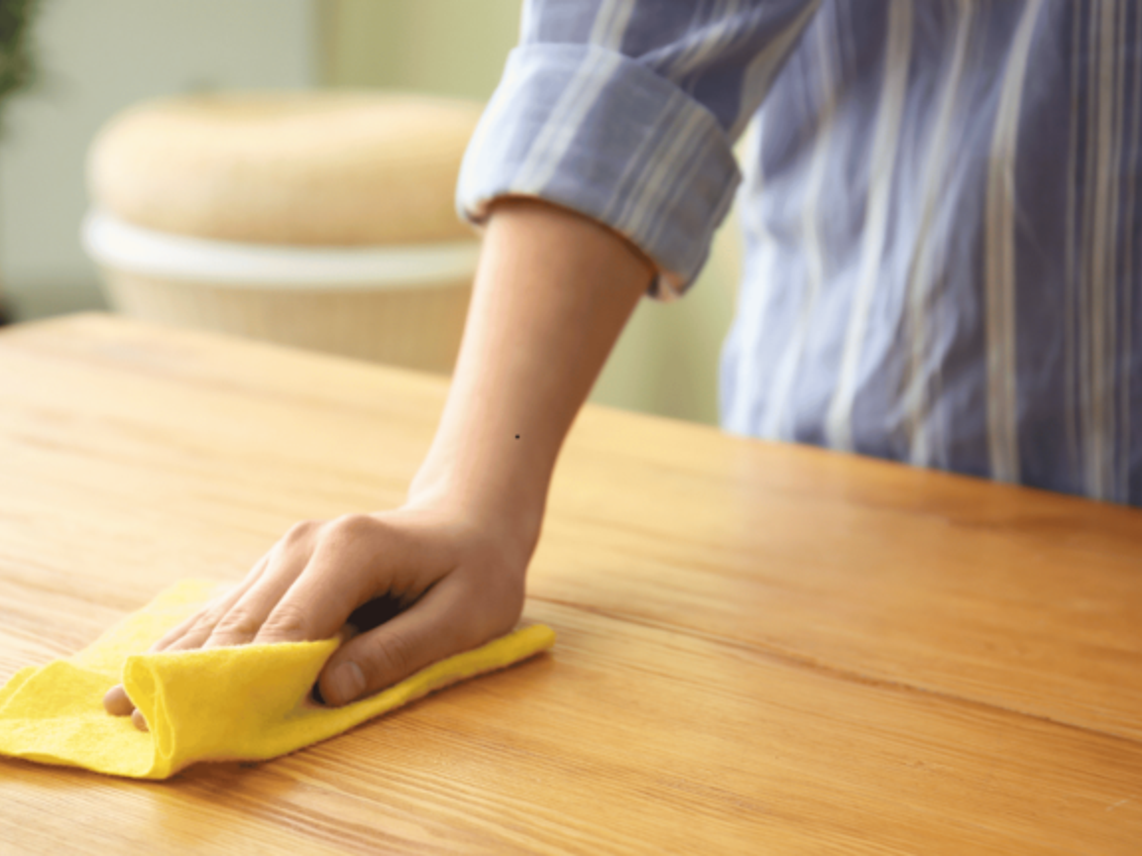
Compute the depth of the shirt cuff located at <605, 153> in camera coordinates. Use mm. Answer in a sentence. In this image, the depth of the shirt cuff located at <605, 153> is roughly 813 millimetres.
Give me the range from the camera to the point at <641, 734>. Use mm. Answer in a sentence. From the lens, the point at <641, 734> is about 693 millimetres away.
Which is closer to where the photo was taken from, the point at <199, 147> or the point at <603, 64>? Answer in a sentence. Comparing the point at <199, 147> with the point at <603, 64>, the nearer to the camera is the point at <603, 64>.
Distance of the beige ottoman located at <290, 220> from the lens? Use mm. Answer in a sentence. In camera coordinates, the beige ottoman located at <290, 220> has a depth of 1924 millimetres.
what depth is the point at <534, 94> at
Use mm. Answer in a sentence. Seen from the camera, the point at <534, 94> lies at a depth of 832 millimetres.
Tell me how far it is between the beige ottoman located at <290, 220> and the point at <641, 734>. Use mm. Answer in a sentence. In the real scene, the beige ottoman located at <290, 220> and the point at <641, 734> are separated by 1304 millimetres, point to point.
